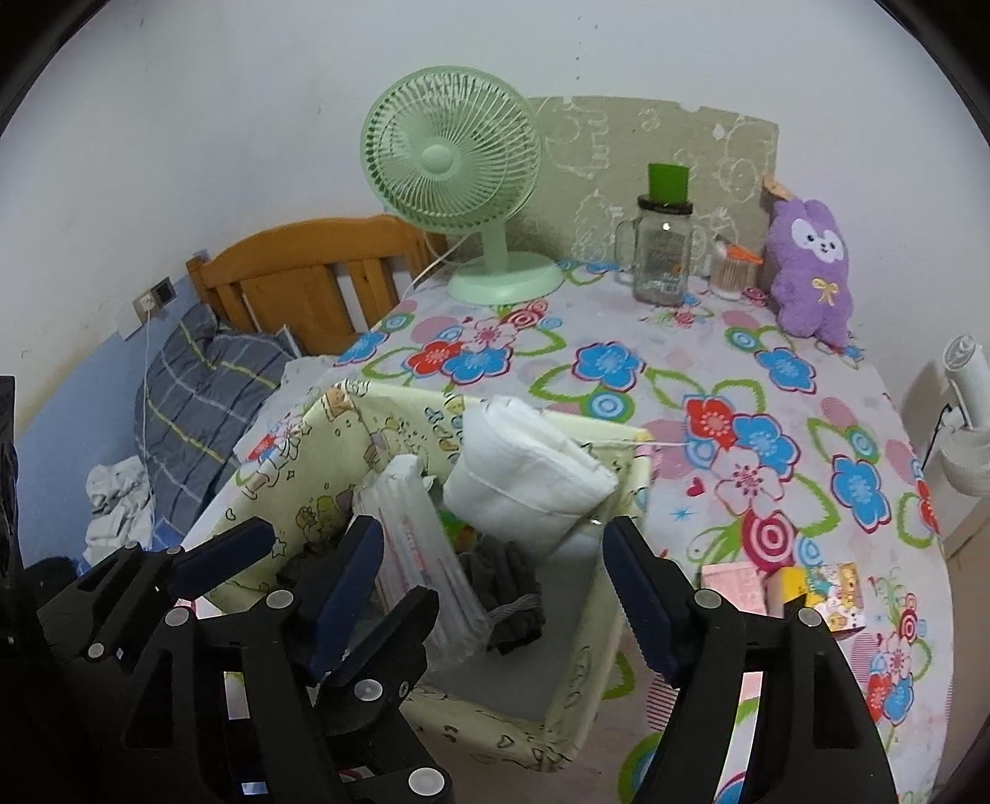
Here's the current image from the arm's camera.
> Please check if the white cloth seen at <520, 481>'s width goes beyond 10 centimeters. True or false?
false
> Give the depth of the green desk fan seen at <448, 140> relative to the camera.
Approximately 31.6 centimeters.
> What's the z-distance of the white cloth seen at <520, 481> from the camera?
Somewhere near 18.0 centimeters.
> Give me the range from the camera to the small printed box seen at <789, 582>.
The depth is 16.3 centimeters.
